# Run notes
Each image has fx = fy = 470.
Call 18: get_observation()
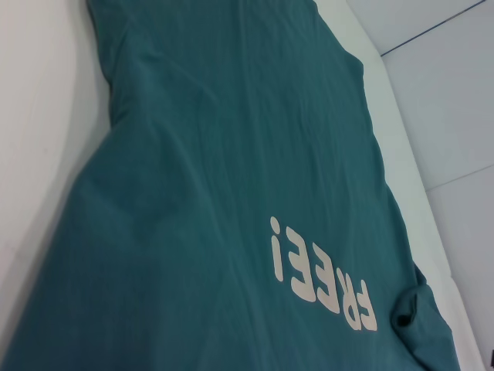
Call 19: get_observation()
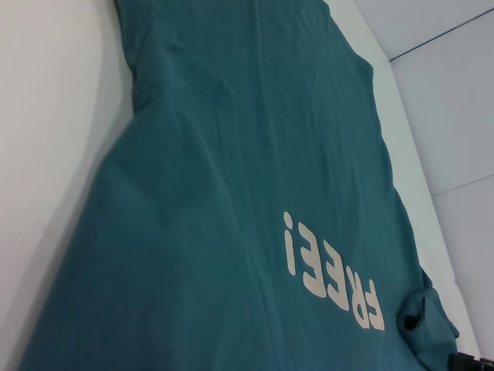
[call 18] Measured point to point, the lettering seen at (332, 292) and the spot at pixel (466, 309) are 0.589m apart.
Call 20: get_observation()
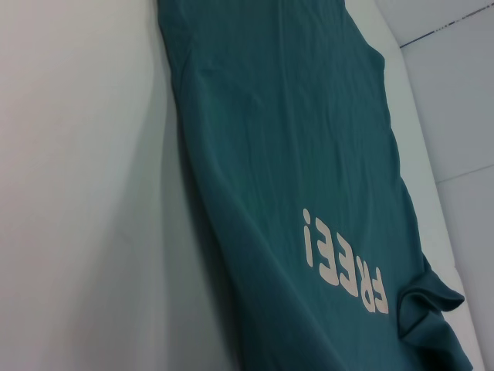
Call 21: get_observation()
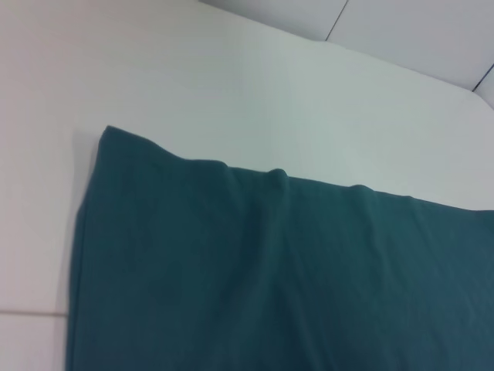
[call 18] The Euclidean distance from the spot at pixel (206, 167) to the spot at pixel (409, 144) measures 0.831m.
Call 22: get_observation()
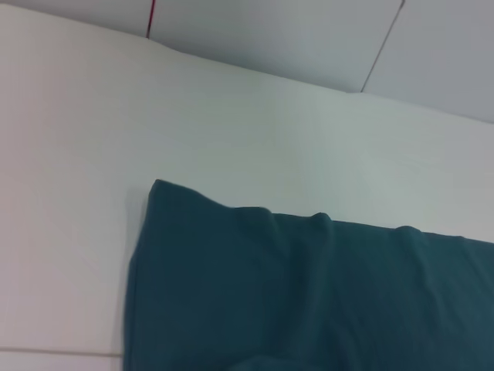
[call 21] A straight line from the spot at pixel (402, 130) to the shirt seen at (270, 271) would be 0.419m long.
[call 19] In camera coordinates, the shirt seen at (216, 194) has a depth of 0.256m.
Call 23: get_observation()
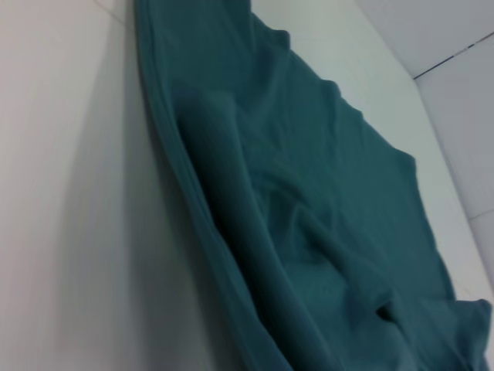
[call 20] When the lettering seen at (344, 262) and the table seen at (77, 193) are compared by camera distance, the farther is the lettering.
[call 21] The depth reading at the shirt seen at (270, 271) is 0.377m.
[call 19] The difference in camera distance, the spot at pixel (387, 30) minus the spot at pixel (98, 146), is 0.893m.
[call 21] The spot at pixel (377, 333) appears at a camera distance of 0.374m.
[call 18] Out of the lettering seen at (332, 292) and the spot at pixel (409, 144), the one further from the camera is the spot at pixel (409, 144).
